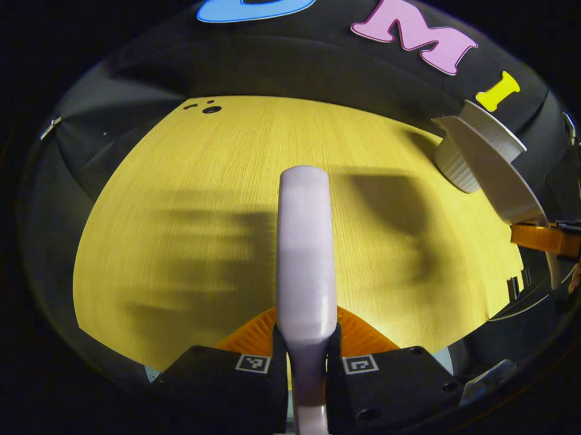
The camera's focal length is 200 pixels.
Find which of the spot at pixel (330, 249) and the spot at pixel (381, 159) lies farther from the camera.

spot at pixel (381, 159)

Does the spot at pixel (317, 172) lie farther from the camera than the spot at pixel (321, 365)? (yes/no)

yes

Could you estimate how far the spot at pixel (303, 201) is from the camera (millimeters)?

125

Camera distance of the spot at pixel (231, 196) (millimeters)?

230

distance camera the spot at pixel (250, 284)
Give it in millimeters.

181

